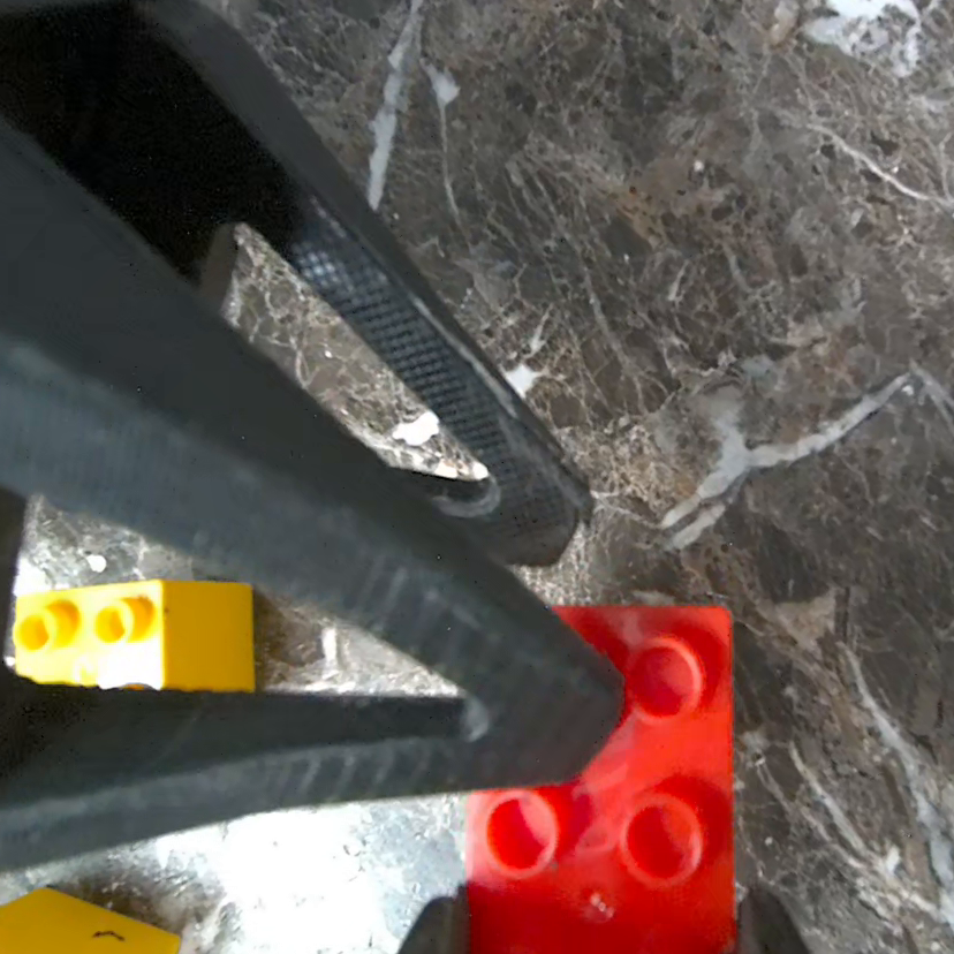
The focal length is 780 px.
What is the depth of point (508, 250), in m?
0.203
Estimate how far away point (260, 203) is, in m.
0.094
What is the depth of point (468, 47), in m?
0.211
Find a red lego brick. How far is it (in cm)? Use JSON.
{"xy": [602, 863], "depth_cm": 8.7}
